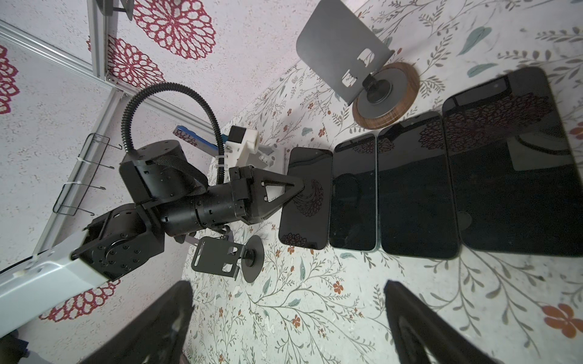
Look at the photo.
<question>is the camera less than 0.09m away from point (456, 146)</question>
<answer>no</answer>
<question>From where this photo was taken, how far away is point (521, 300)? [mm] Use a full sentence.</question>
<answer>Looking through the camera, point (521, 300) is about 149mm away.</answer>
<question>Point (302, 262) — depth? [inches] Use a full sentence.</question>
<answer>From where the picture was taken, point (302, 262) is about 12.5in away.</answer>
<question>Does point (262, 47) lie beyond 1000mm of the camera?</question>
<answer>no</answer>
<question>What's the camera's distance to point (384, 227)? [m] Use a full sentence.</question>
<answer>The camera is separated from point (384, 227) by 0.232m.</answer>
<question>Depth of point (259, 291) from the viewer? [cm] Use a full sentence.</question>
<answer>From the viewpoint of this photo, point (259, 291) is 37.6cm away.</answer>
